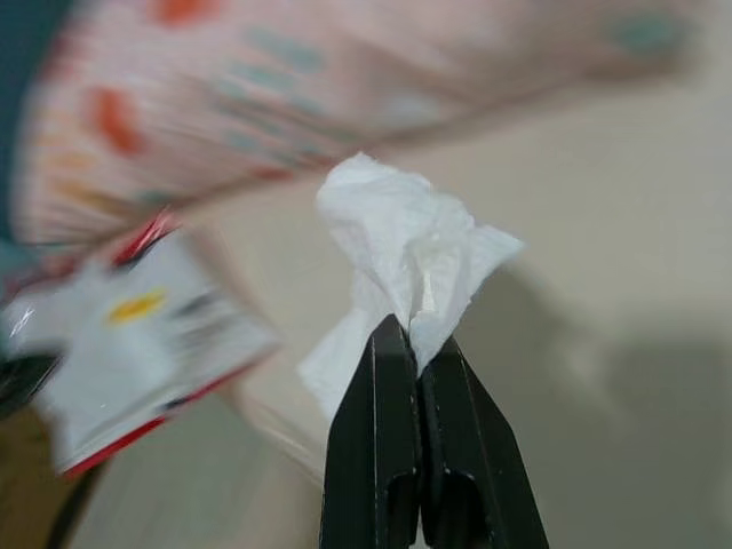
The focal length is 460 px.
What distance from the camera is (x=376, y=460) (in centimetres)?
6.7

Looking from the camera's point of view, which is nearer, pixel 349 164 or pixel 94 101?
pixel 349 164

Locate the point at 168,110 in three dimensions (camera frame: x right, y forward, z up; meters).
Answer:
(-0.143, 0.336, 0.114)

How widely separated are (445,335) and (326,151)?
0.247 m

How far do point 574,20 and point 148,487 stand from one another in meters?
1.016

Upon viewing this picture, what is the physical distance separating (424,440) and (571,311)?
0.180m

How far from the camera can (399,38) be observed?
25.2cm

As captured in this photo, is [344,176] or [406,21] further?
[406,21]

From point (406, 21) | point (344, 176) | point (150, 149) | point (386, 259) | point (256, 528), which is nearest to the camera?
point (386, 259)

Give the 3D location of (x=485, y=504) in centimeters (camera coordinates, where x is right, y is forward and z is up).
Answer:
(1.6, 6.2, -3.2)

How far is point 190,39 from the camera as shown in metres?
0.322

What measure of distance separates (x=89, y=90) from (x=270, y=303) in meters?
0.242

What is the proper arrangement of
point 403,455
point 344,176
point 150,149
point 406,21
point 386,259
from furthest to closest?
1. point 150,149
2. point 406,21
3. point 344,176
4. point 386,259
5. point 403,455

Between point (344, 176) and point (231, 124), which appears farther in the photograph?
point (231, 124)

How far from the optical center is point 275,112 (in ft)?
0.998

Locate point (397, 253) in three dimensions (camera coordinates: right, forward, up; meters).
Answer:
(0.007, 0.106, 0.003)

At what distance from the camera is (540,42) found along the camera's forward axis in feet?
0.750

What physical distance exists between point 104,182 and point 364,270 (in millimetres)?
367

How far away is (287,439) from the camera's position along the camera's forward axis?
29.1 centimetres

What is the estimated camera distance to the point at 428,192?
0.124 m

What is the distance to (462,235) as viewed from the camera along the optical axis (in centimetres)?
10.9

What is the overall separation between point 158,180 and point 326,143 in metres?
0.158

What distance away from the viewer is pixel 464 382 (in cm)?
7.9
